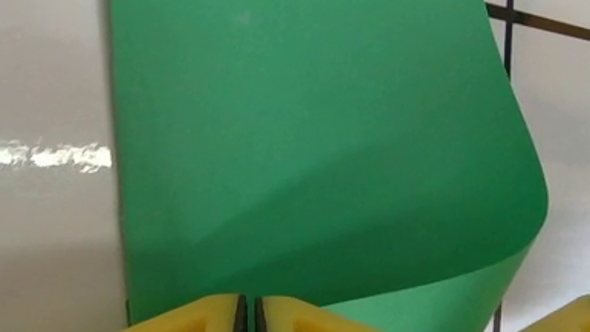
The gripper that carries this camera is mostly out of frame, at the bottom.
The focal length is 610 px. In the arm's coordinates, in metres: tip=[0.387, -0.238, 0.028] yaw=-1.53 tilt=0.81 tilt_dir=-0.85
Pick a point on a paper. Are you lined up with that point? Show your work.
Paper: at (292, 40)
Spot straight below the gripper: (190, 297)
Error right in the picture ≈ 0.024 m
Error up in the picture ≈ 0.047 m
Picture right, in the arm's axes = (cos(yaw), sin(yaw)) = (cos(-1.53), sin(-1.53)) = (0.041, -0.999)
Picture up, in the arm's axes = (-sin(yaw), cos(yaw)) = (0.999, 0.041)
Move = error right * picture right + error up * picture up = 0.024 * (0.041, -0.999) + 0.047 * (0.999, 0.041) = (0.048, -0.022) m
Goal = tip + move = (0.387, -0.238) + (0.048, -0.022) = (0.435, -0.260) m
Distance to move = sqrt(0.048^2 + (-0.022)^2) = 0.053 m
Lined up (within 0.02 m)? 0.053 >= 0.02, so no
